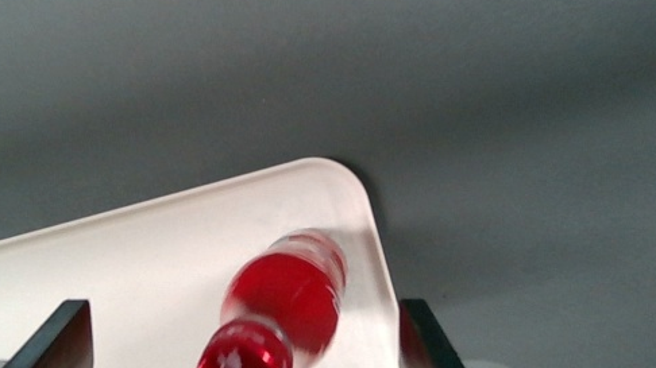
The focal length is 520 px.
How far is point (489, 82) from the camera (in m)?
0.324
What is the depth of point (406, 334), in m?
0.123
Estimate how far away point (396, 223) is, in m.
0.325
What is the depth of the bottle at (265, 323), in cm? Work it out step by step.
Actual span ≈ 4.5 cm
Opposite edges: (222, 306), (326, 347)
Apparent span = √((326 − 222)² + (347 − 306)²) = 112 px
Distance = focal length × actual span ÷ apparent span = 520 × 4.5 ÷ 112 = 20.9 cm
